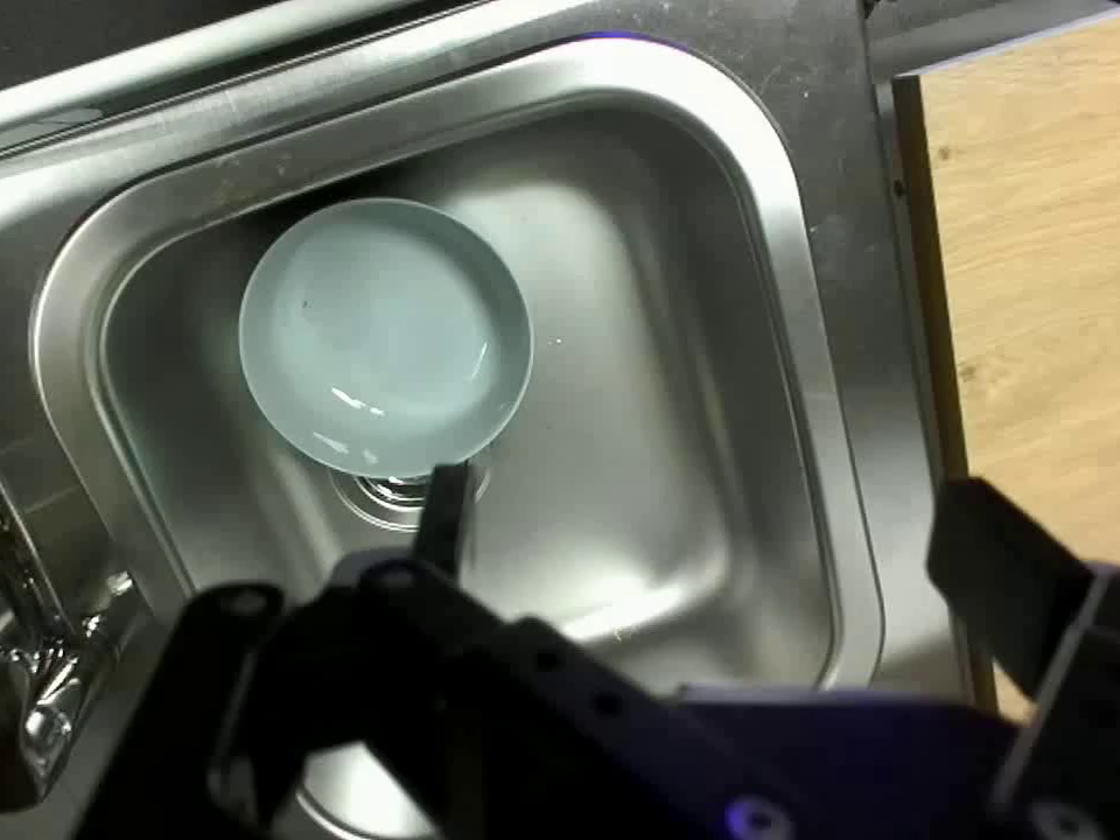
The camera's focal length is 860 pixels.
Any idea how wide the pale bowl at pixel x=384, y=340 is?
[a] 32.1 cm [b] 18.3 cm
b
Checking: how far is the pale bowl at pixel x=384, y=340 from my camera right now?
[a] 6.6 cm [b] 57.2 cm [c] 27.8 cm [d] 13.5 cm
b
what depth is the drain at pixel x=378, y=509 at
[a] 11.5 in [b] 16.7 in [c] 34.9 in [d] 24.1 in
d
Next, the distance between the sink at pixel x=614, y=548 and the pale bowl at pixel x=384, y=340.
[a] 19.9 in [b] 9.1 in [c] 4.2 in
b
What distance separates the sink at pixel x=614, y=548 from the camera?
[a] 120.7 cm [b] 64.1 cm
b
